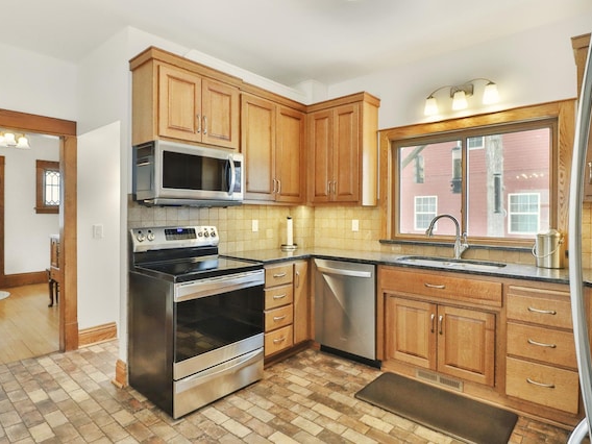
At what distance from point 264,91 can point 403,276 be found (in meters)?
1.92

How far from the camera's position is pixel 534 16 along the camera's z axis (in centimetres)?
256

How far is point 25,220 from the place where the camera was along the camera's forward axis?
595 cm

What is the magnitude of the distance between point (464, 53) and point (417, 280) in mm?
1886

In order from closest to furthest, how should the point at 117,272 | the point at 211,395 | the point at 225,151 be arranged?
1. the point at 211,395
2. the point at 225,151
3. the point at 117,272

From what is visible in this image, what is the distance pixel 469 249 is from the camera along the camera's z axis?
9.92 feet

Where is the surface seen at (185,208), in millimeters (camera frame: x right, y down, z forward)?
(-887, -104, 2964)

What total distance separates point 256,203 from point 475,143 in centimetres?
189

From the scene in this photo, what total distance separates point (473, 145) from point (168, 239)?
8.36 feet

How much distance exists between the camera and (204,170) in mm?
2669

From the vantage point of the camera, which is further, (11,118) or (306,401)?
(11,118)

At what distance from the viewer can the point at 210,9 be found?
96.6 inches

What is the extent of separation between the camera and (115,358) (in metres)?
3.17

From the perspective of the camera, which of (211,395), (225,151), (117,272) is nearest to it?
(211,395)

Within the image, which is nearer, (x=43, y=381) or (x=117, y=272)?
(x=43, y=381)

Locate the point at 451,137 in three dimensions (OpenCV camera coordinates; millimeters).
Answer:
(1324, -723, 3199)

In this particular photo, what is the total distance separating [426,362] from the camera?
8.76 ft

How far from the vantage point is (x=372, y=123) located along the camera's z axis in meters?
3.43

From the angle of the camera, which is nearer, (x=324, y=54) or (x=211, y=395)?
(x=211, y=395)

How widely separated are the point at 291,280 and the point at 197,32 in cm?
204

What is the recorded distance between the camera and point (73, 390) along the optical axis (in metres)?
2.56

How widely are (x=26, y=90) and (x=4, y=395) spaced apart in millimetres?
2285

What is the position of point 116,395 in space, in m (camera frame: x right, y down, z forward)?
(-1.22, 1.17, 2.50)
